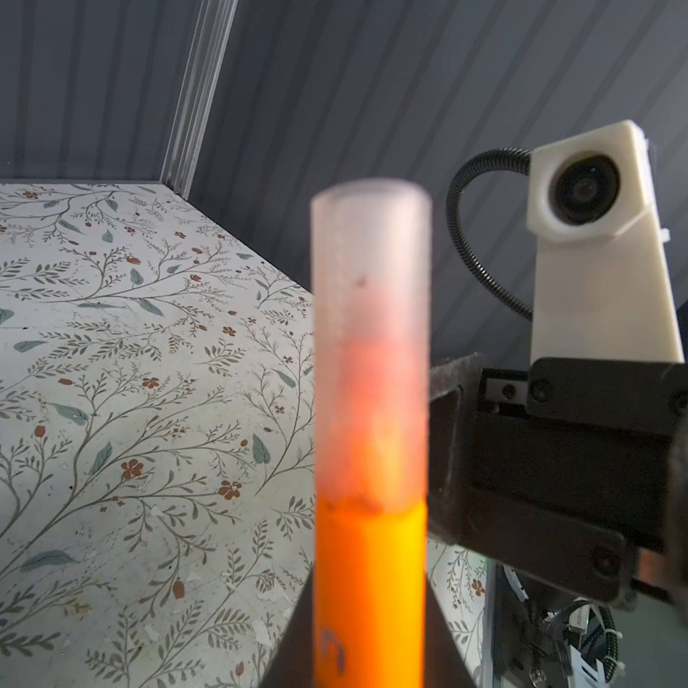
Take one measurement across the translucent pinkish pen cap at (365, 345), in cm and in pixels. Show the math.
Actual size ≈ 1.4 cm
Edge pixels: (315, 345), (427, 345)
Size in the image = 427 − 315 = 112 px
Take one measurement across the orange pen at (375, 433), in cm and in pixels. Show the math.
Actual size ≈ 1.4 cm
Edge pixels: (315, 433), (427, 433)
Size in the image = 427 − 315 = 112 px
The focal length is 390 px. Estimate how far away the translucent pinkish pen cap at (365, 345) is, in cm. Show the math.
Distance from the camera = focal length × actual size ÷ size in the image = 390 × 1.4 ÷ 112 = 4.9 cm
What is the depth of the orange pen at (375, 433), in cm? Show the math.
Distance from the camera = focal length × actual size ÷ size in the image = 390 × 1.4 ÷ 112 = 4.9 cm
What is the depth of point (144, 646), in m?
0.225
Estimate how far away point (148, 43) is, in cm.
57.4
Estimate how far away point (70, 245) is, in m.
0.449
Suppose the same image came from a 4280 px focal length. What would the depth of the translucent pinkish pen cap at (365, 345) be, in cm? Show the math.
Distance from the camera = focal length × actual size ÷ size in the image = 4280 × 1.4 ÷ 112 = 53.5 cm
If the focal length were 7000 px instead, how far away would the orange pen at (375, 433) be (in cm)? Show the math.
Distance from the camera = focal length × actual size ÷ size in the image = 7000 × 1.4 ÷ 112 = 87.5 cm
